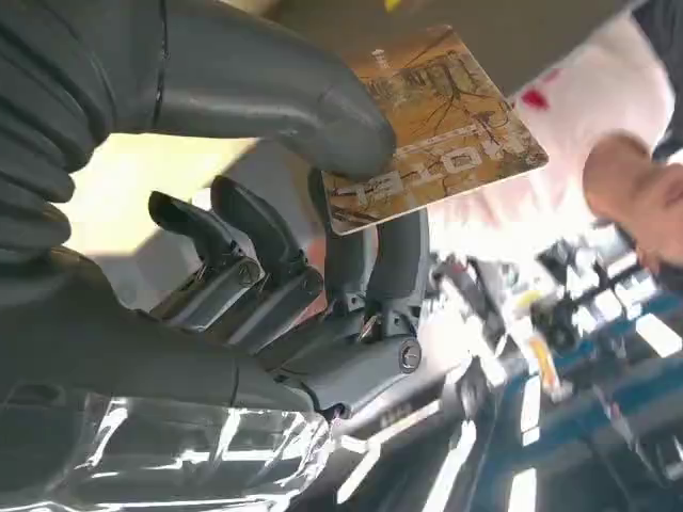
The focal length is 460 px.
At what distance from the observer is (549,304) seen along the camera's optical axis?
1.897 meters

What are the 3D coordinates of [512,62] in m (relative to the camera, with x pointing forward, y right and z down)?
(0.307, 0.118, -0.133)

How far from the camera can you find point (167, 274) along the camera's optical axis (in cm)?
154.0

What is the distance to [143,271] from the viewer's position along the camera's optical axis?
1.491m

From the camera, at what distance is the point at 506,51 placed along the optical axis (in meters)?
0.312

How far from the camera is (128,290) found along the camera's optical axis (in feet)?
4.975

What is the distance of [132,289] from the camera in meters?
1.506

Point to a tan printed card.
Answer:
(433,128)

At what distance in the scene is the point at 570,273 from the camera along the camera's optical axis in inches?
72.97

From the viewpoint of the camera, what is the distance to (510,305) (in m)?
1.891
